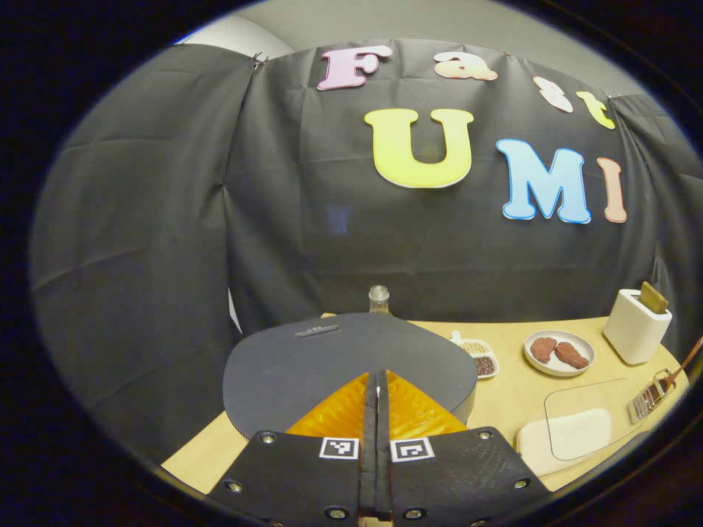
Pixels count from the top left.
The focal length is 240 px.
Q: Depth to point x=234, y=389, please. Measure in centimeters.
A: 15.0
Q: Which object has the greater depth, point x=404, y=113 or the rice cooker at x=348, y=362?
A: point x=404, y=113
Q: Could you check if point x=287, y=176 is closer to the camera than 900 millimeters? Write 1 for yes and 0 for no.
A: 1
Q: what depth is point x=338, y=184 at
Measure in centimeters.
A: 68.9
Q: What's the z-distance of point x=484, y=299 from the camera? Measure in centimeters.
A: 64.2
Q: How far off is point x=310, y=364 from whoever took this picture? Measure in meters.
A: 0.190
